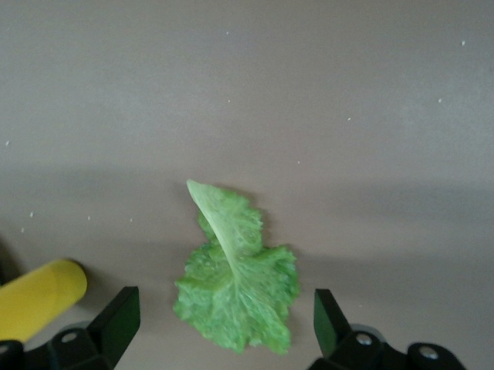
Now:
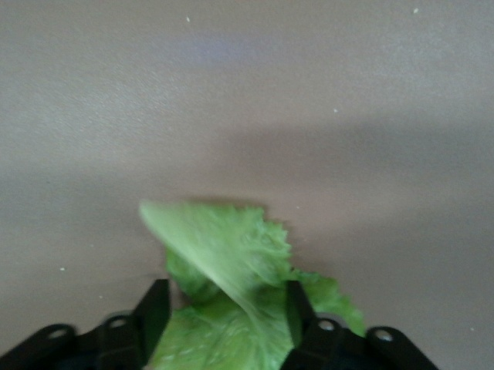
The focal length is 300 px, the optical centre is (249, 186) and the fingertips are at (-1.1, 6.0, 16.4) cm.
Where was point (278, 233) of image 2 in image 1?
[256, 215]
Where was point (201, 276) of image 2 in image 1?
[212, 231]
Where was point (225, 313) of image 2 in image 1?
[220, 255]
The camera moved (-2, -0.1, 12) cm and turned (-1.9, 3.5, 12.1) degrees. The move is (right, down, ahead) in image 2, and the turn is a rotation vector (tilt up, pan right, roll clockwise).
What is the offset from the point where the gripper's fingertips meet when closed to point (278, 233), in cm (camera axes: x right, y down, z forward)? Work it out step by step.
Match in image 1: (256, 215)
Lens distortion: small
Without the rotation = (256, 215) rotated by (1.9, -3.5, -12.1) degrees = (243, 205)
Parallax in x = 243 - 278 = -35 px
Pixels from centre = 243 - 249 = -6 px
Depth = (focal length * move right - pixels from centre * move ahead) / parallax = (300 * (-2) - (-6) * 12) / (-35) = (-600 - (-72)) / (-35) = -528 / (-35) = 15.1 cm
Right of the camera = (x - centre x) * depth / focal length = (278 - 249) * 15.1 / 300 = 1.5 cm
Down from the camera = (y - centre y) * depth / focal length = (233 - 186) * 15.1 / 300 = 2.4 cm
From the fingertips = (right, down, depth) - fingertips = (1.5, 2.4, 15.1) - (-1.1, 6.0, 16.4) = (2.6, -3.6, -1.3) cm
Between the fingers? no
